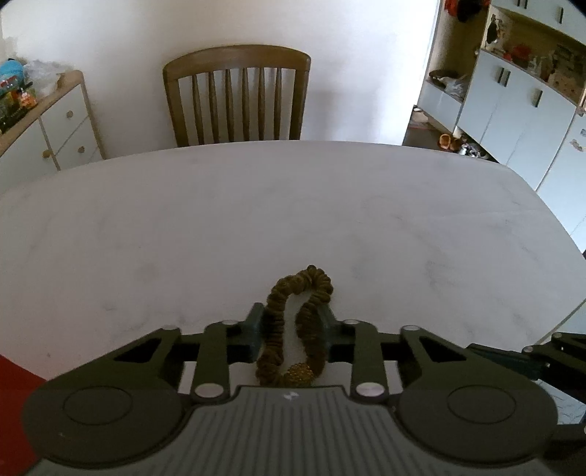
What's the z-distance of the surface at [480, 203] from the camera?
270 mm
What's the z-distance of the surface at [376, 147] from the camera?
317 mm
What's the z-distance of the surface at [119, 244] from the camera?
196 mm
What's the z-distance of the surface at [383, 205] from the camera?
246 mm
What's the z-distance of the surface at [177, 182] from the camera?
248 mm
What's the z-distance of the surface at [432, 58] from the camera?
2004 mm
